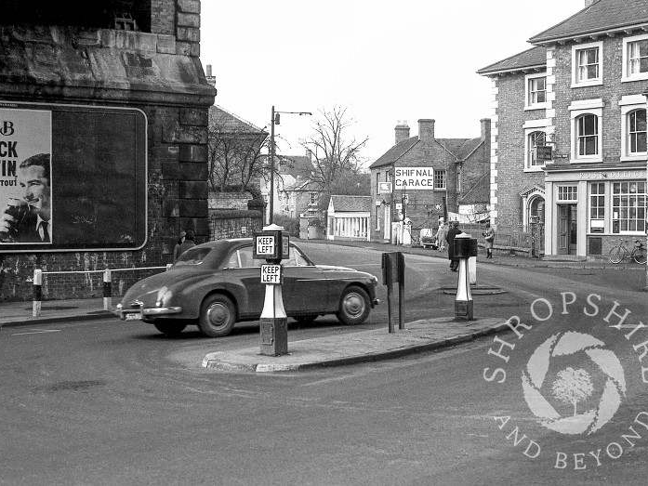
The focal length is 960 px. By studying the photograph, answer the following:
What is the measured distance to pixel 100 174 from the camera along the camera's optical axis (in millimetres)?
23094

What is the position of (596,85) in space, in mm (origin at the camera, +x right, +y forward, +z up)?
(11875, 42120, 6891)

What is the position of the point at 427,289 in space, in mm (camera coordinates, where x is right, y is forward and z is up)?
(2739, 25575, -1234)

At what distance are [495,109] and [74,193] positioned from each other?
1297 inches

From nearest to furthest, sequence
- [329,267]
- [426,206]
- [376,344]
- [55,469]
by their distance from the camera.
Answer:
[55,469]
[376,344]
[329,267]
[426,206]

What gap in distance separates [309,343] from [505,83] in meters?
40.2

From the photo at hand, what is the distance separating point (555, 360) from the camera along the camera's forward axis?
1145 centimetres

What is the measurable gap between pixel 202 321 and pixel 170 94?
32.9ft

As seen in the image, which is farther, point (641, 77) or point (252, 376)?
point (641, 77)

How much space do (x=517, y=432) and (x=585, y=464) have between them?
98 cm

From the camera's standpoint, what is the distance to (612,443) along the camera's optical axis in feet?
22.8

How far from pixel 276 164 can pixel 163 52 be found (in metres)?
31.4

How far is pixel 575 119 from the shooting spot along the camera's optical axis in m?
43.1

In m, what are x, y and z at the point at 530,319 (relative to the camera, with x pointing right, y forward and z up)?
(3.63, 16.96, -1.34)

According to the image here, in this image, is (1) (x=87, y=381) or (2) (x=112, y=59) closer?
(1) (x=87, y=381)

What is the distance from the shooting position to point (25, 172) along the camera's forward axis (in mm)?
22149

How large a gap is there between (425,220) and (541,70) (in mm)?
24211

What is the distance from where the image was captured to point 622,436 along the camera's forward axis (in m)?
7.17

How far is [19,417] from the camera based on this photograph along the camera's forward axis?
8.43 metres

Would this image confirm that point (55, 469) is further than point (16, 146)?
No

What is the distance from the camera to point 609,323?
15814 mm

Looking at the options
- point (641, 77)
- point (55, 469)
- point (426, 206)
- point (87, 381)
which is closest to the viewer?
point (55, 469)

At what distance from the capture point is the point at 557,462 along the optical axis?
6.50m
